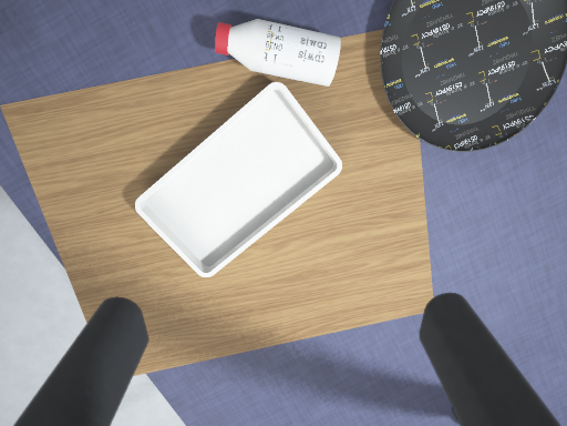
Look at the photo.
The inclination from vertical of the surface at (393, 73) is 67 degrees.
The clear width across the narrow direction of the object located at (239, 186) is 4.7 in.
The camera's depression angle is 75 degrees.
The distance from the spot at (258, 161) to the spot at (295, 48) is 5.3 in.
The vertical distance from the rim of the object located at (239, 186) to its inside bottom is 0.8 in.
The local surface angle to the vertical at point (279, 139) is 90 degrees.
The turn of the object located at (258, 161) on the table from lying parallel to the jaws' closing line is 38 degrees.
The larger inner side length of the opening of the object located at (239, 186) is 8.6 in.
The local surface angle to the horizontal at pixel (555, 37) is 28 degrees.
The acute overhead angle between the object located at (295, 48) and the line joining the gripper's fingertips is 11 degrees.
